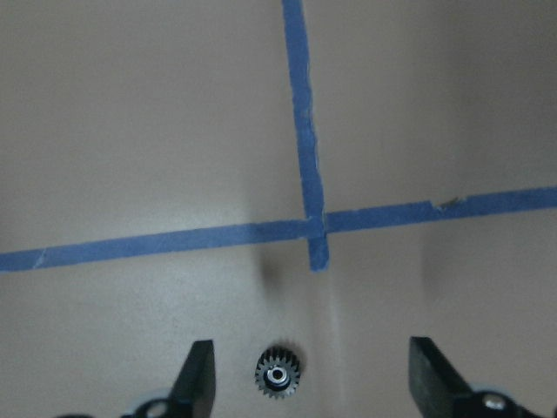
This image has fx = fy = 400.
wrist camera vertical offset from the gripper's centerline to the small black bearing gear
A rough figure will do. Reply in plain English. You need 24 millimetres down.
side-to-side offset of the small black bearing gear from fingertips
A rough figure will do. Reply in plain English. Just about 13 millimetres left.
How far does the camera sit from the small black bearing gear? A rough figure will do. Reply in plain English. Maybe 196 millimetres.
